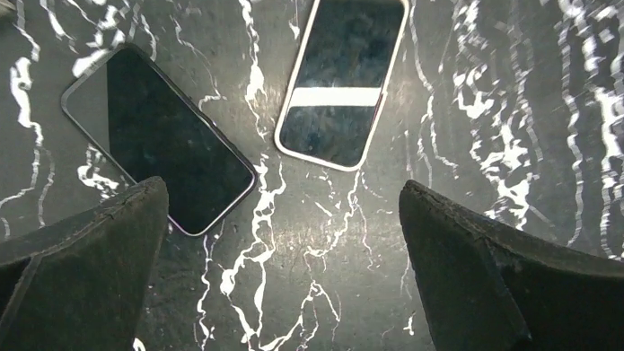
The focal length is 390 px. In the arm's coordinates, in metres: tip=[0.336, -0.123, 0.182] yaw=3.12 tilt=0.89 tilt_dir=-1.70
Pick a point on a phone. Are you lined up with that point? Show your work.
Phone: at (357, 19)
Spot straight below the gripper: (260, 162)
Error right in the image: about 0.077 m
Error up in the image: about 0.114 m
Image right, in the arm's axes = (cos(yaw), sin(yaw)) = (cos(3.12), sin(3.12)) = (-1.000, 0.022)
Image up, in the arm's axes = (-sin(yaw), cos(yaw)) = (-0.022, -1.000)
Move = error right * image right + error up * image up = 0.077 * (-1.000, 0.022) + 0.114 * (-0.022, -1.000) = (-0.080, -0.112) m
New position = tip + move = (0.336, -0.123) + (-0.080, -0.112) = (0.256, -0.235) m
Length of the move = sqrt((-0.080)^2 + (-0.112)^2) = 0.138 m
Lined up (within 0.02 m)? 0.138 >= 0.02, so no
